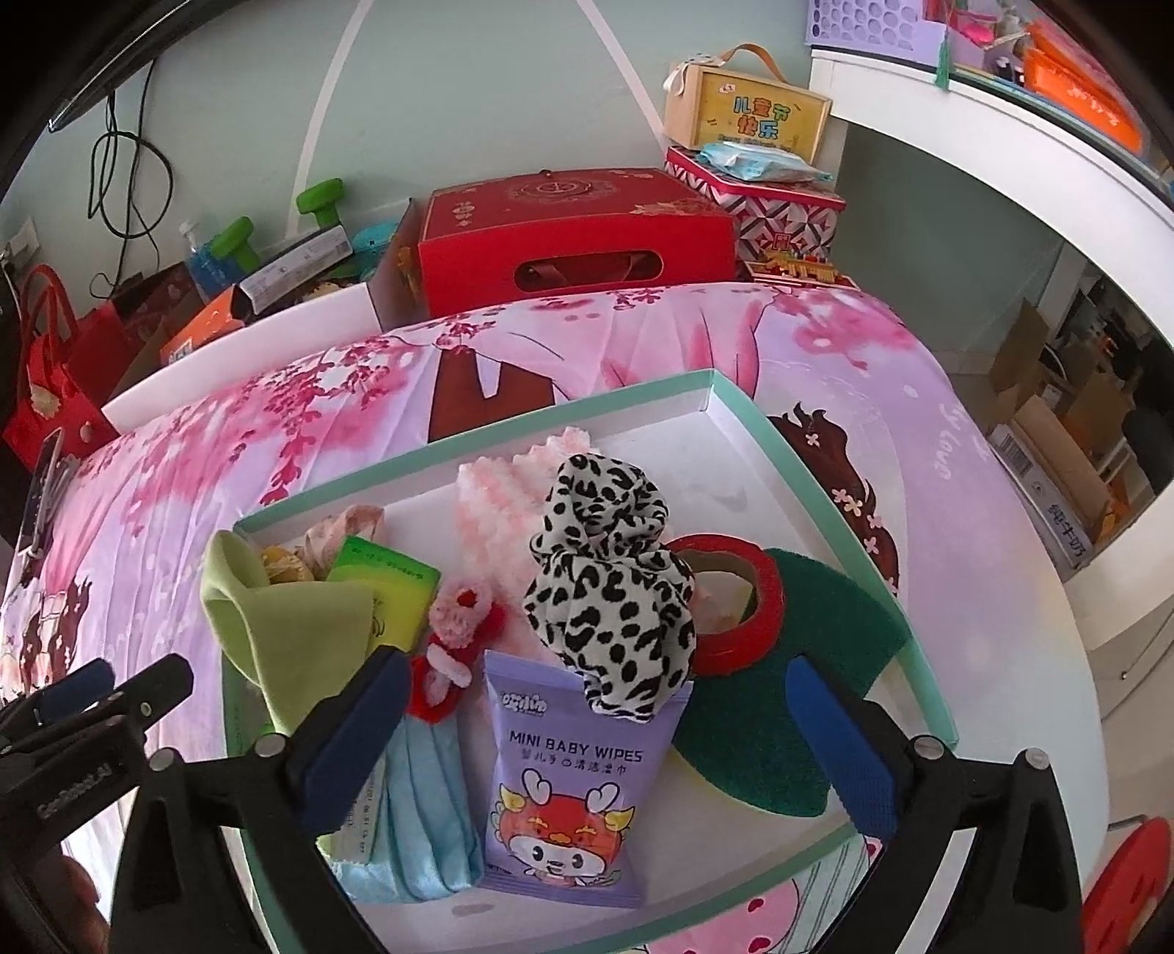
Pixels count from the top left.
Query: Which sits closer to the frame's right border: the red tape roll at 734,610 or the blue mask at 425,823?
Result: the red tape roll
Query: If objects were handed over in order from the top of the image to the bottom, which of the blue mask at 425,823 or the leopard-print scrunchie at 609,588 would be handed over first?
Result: the leopard-print scrunchie
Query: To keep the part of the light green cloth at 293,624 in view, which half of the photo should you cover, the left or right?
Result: right
